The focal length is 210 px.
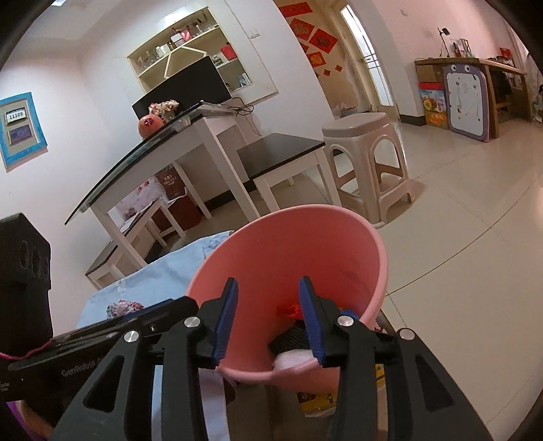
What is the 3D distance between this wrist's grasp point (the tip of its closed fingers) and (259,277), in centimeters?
18.4

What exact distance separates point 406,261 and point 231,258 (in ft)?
2.307

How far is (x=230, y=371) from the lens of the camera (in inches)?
5.04

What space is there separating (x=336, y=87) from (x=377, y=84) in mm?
630

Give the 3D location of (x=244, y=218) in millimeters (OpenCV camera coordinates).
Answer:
(-195, -91, 1567)

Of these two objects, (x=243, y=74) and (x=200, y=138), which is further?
(x=243, y=74)

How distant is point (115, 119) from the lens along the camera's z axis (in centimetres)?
139.5

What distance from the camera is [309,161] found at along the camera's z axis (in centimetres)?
74.8

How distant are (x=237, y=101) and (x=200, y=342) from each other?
181.5 centimetres

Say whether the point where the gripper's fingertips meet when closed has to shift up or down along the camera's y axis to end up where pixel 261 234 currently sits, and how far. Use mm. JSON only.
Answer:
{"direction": "up", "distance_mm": 30}

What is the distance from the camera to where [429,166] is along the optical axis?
1.063 m

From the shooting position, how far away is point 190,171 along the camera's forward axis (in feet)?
5.902

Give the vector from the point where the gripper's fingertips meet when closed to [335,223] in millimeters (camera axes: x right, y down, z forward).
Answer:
(79, -45, 118)

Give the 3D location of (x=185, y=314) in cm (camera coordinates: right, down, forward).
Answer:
(-5.8, 5.8, 12.6)

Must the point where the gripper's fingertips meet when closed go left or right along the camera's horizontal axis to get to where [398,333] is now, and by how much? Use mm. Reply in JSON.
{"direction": "right", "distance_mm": 51}

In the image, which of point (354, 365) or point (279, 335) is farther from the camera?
point (279, 335)

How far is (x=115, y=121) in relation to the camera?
4.607 ft

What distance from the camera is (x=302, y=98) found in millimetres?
1523

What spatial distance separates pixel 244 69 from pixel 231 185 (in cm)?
137.2

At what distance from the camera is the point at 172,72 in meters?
1.333

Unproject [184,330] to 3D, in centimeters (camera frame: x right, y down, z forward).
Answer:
(-3.4, 4.0, 7.2)

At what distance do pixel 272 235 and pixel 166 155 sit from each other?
0.538m

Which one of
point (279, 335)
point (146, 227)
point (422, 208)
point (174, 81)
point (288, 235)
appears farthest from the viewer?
point (146, 227)

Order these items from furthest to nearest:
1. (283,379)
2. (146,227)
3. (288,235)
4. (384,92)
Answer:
1. (384,92)
2. (146,227)
3. (288,235)
4. (283,379)

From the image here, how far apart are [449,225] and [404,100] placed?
1868 mm

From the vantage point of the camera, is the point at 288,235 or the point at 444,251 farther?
the point at 444,251

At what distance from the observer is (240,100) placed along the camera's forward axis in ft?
4.871
